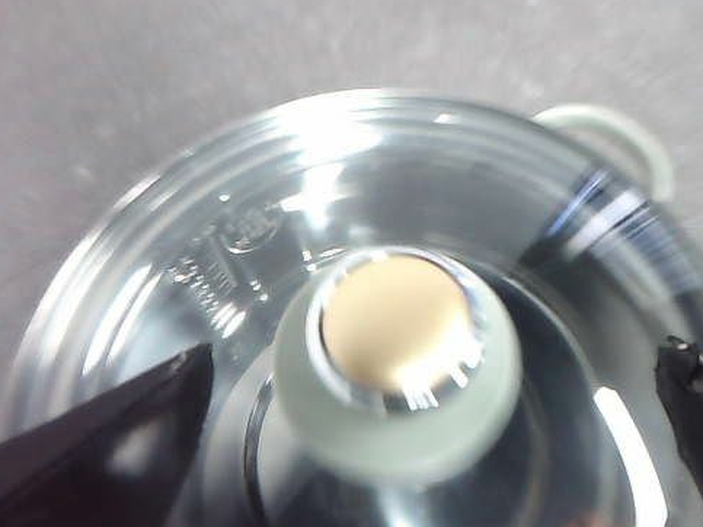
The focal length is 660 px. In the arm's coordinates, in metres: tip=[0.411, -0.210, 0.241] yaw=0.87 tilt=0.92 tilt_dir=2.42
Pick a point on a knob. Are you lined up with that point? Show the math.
Knob: pixel (396, 355)
Going straight down, the gripper lands at: (434, 430)
Gap right in the picture ≈ -0.010 m
Gap up in the picture ≈ 0.015 m
Picture right, in the arm's axes = (cos(yaw), sin(yaw)) = (cos(0.87), sin(0.87)) = (0.645, 0.764)
Picture up, in the arm's axes = (-sin(yaw), cos(yaw)) = (-0.764, 0.645)
Move = gap right × picture right + gap up × picture up = -0.010 × (0.645, 0.764) + 0.015 × (-0.764, 0.645) = (-0.018, 0.002) m
New position = tip + move = (0.411, -0.210) + (-0.018, 0.002) = (0.393, -0.208) m
Distance to move = √((-0.018)² + 0.002²) = 0.018 m
Lined up (within 0.02 m)? 0.018 < 0.02, so yes
